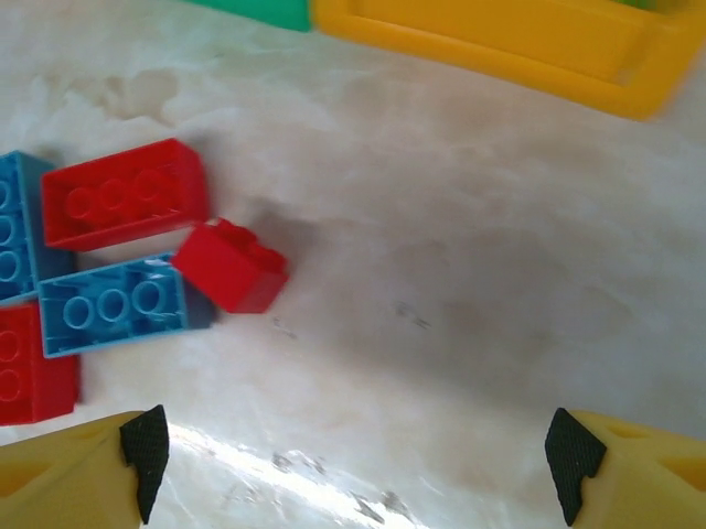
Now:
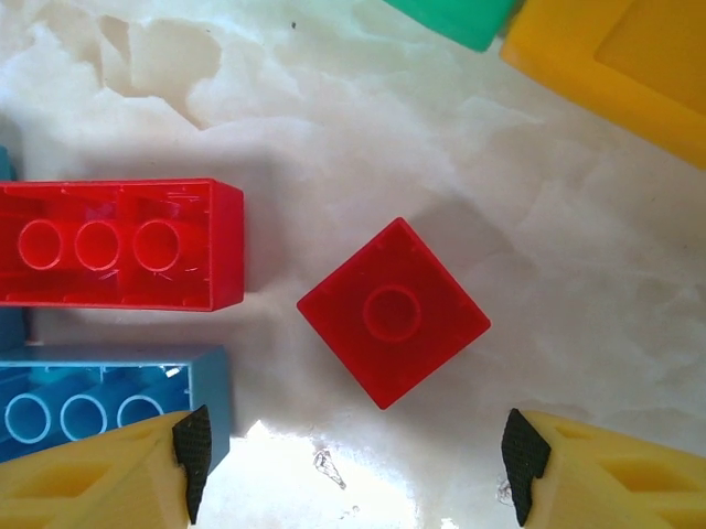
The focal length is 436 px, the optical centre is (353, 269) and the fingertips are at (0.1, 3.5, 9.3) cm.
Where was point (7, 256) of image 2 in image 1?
[59, 214]
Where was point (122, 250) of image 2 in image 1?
[127, 194]
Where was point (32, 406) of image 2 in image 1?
[80, 303]
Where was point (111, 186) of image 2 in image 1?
[115, 157]
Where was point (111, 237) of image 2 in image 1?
[120, 188]
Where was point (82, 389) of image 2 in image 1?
[110, 286]
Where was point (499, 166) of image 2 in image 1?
[353, 104]
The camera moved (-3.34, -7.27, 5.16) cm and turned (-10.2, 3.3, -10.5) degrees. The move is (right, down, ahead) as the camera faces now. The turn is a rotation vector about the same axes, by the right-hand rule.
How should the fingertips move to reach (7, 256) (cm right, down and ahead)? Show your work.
In image 1: (59, 214)
Lens distortion: small
Without the rotation = (59, 214) rotated by (10.2, -3.3, 10.5) degrees = (28, 67)
Shift in y = 67 − 256 = -189 px
Pixels from centre = 67 − 269 = -202 px
Depth = (focal length × move down − pixels from centre × move ahead) / shift = (436 × (-7.27) − (-202) × 5.16) / (-189) = (-3169.72 − (-1042.32)) / (-189) = -2127.4 / (-189) = 11.3 cm
Right of the camera = (x − centre x) × depth / focal length = (7 − 353) × 11.3 / 436 = -9.0 cm
Down from the camera = (y − centre y) × depth / focal length = (256 − 269) × 11.3 / 436 = -0.3 cm
From the fingertips = (right, down, depth) − fingertips = (-9.0, -0.3, 11.3) − (0.1, 3.5, 9.3) = (-9.1, -3.8, 2.0) cm
Is that point where the fingertips would close? no
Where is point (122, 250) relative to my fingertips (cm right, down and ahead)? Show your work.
In image 1: (127, 194)
Lens distortion: small
Without the rotation = (127, 194) rotated by (10.2, -3.3, 10.5) degrees = (106, 60)
Shift in y = 60 − 250 = -190 px
Pixels from centre = 60 − 269 = -209 px
Depth = (focal length × move down − pixels from centre × move ahead) / shift = (436 × (-7.27) − (-209) × 5.16) / (-190) = (-3169.72 − (-1078.44)) / (-190) = -2091.28 / (-190) = 11.0 cm
Right of the camera = (x − centre x) × depth / focal length = (122 − 353) × 11.0 / 436 = -5.8 cm
Down from the camera = (y − centre y) × depth / focal length = (250 − 269) × 11.0 / 436 = -0.5 cm
From the fingertips = (right, down, depth) − fingertips = (-5.8, -0.5, 11.0) − (0.1, 3.5, 9.3) = (-5.9, -4.0, 1.7) cm
Is that point where the fingertips would close? no
